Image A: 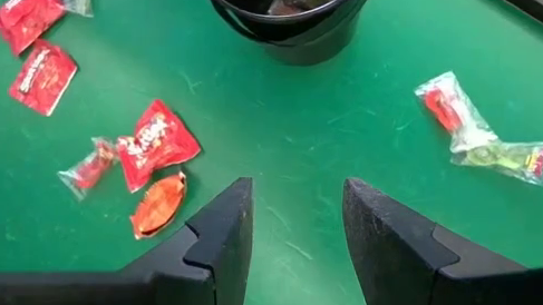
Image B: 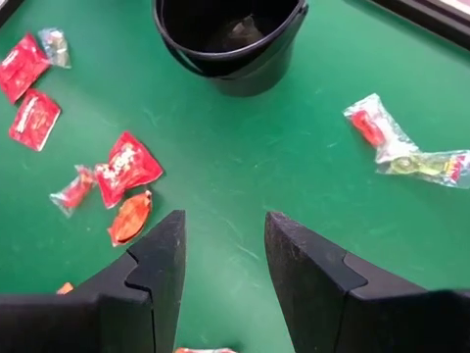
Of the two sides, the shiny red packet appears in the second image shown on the left.
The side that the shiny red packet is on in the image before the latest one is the left.
